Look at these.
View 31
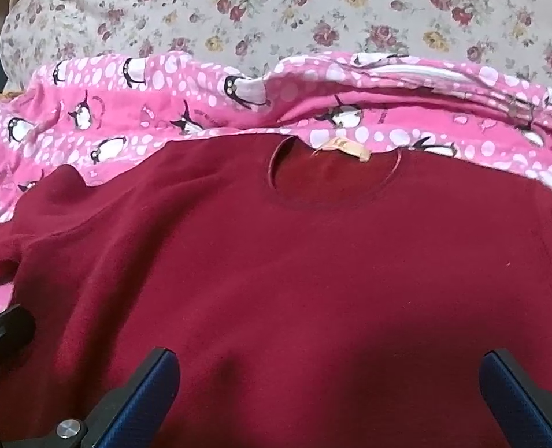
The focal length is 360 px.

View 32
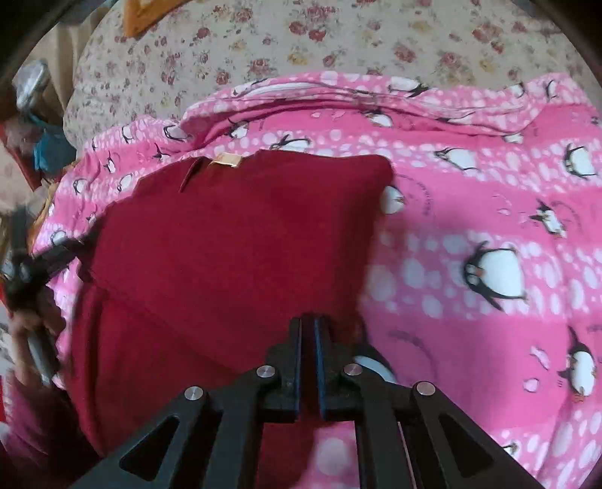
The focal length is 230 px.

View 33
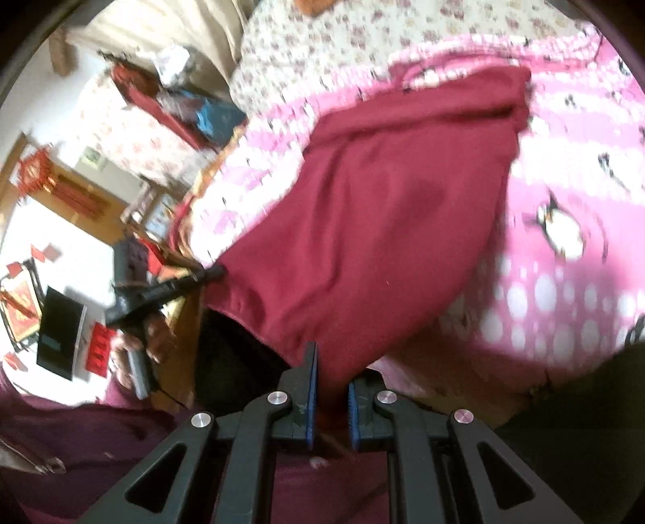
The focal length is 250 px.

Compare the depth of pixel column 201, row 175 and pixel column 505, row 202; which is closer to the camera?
pixel column 505, row 202

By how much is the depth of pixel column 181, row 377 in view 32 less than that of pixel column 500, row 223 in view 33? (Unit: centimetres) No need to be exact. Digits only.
3

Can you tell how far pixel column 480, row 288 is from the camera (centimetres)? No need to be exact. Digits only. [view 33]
15

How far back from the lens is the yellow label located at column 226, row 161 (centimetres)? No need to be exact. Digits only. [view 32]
24

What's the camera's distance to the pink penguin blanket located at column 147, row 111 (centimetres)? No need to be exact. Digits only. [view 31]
42

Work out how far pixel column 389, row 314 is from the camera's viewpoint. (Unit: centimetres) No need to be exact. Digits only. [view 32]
13

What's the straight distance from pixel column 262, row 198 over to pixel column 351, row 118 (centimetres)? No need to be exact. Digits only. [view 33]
24

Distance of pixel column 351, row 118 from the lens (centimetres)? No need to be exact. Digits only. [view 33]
34

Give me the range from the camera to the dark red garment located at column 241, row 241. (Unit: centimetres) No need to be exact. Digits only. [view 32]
15

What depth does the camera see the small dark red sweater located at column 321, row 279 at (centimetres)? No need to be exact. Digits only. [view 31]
17

